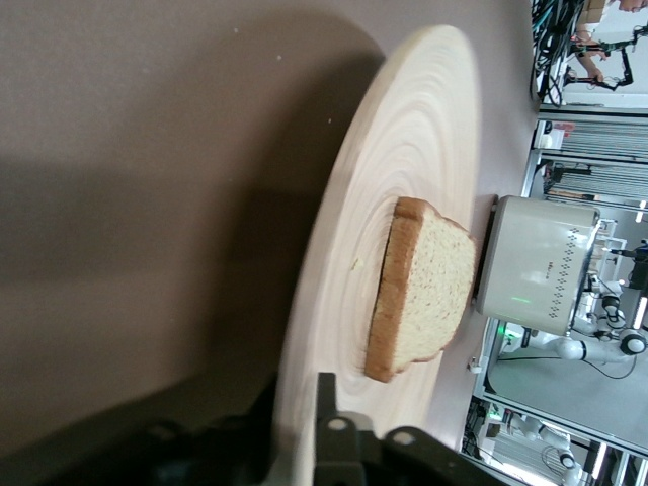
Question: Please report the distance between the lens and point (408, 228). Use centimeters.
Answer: 21.2 cm

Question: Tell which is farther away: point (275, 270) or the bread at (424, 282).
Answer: the bread at (424, 282)

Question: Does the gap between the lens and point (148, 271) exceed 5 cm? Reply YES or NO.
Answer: YES

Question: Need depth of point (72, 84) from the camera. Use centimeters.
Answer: 9.1 cm

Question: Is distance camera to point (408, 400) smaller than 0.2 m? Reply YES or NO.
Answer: NO

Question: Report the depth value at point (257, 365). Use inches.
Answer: 7.0 in

